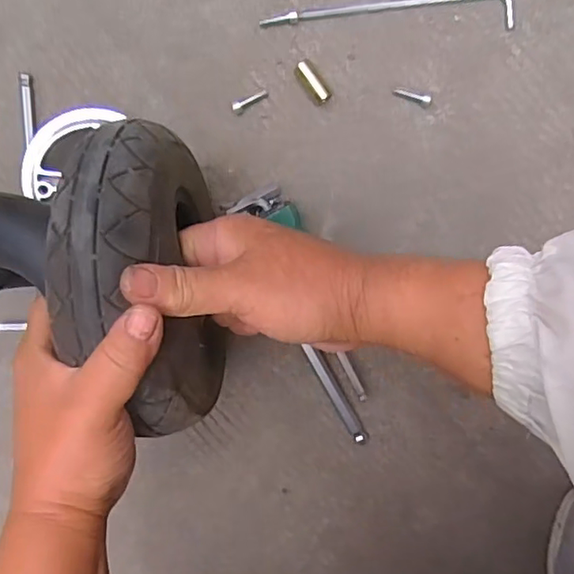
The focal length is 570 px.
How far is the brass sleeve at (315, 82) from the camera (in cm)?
40.8
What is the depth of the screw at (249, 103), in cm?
41.0
